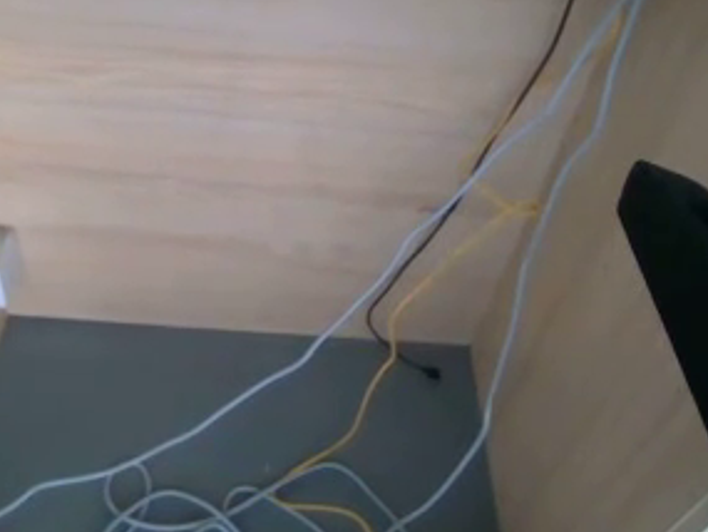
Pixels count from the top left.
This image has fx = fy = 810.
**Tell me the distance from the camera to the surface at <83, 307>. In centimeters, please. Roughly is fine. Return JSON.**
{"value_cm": 127}

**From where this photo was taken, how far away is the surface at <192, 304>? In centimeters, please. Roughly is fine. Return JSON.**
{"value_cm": 128}

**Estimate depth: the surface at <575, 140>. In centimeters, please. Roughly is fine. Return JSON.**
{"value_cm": 102}

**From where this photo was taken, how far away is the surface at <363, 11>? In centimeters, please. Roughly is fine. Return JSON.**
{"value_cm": 90}

